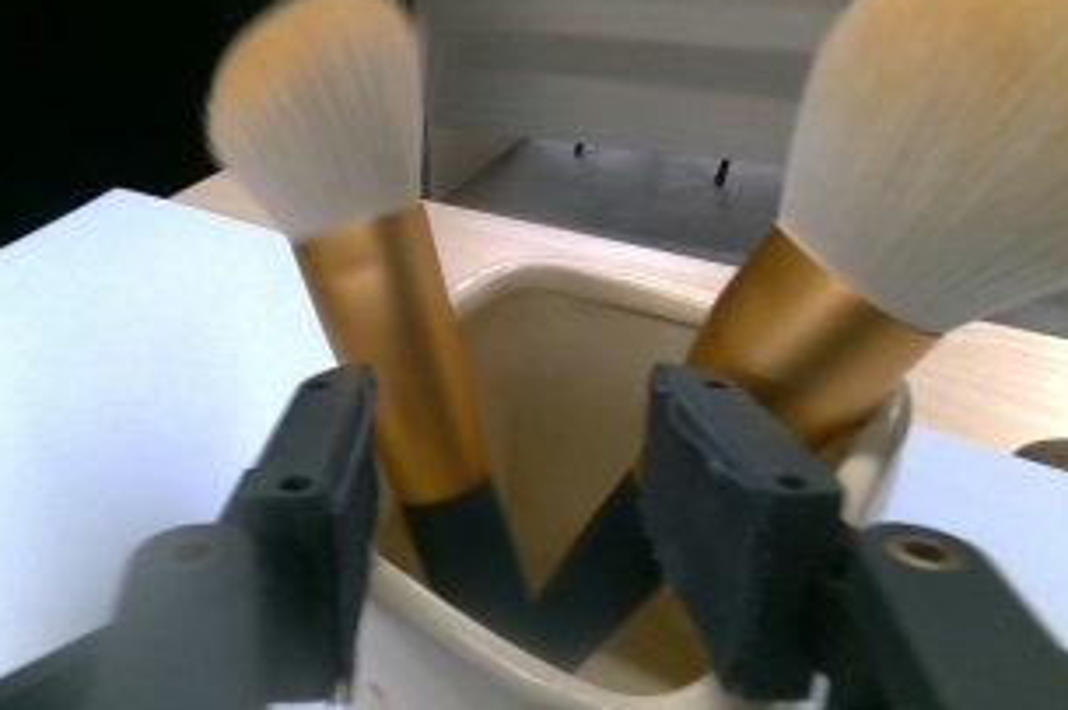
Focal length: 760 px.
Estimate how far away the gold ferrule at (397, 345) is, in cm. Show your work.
Actual span ~ 4.5 cm
Edge pixels: (356, 221), (447, 493)
Span in the image = sqrt((447 - 356)**2 + (493 - 221)**2) = 287 px
Distance from the camera = focal length * actual span / span in the image = 760 * 4.5 / 287 = 11.9 cm
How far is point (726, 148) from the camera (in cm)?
138.5
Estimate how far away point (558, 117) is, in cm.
156.2
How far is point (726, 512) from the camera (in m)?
0.072
